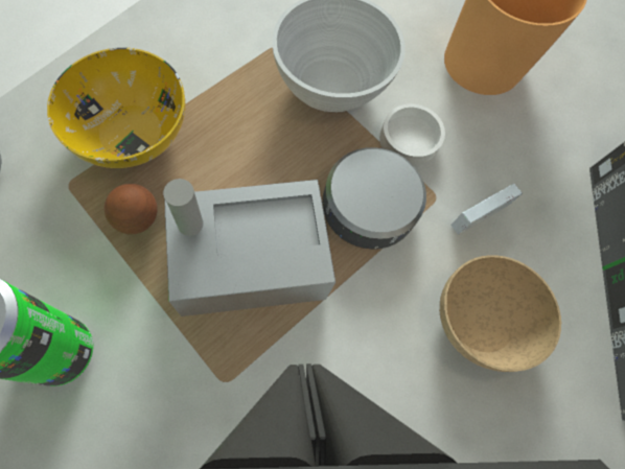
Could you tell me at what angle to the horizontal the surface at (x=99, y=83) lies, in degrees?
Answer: 56
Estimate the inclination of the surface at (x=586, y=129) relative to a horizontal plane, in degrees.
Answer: 0
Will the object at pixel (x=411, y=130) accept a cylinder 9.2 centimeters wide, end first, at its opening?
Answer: no
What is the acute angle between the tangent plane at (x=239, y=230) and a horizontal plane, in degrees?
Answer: 0
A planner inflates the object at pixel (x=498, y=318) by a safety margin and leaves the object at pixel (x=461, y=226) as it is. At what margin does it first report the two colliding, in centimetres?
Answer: 3.2
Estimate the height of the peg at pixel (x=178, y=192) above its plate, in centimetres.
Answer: 5.4
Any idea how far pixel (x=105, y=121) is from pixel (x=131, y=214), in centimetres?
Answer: 12.4
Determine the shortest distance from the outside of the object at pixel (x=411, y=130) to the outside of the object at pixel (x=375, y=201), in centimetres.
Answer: 1.2
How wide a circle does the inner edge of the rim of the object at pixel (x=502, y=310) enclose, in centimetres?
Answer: 8.5
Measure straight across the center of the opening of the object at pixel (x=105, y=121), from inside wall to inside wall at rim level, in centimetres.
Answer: 11.2
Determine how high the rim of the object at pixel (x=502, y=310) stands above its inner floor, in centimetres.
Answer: 3.5
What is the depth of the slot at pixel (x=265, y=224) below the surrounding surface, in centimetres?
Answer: 0.5
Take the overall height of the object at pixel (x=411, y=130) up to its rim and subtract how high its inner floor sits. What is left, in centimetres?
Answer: 1.3
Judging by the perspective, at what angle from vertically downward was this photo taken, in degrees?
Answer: 22
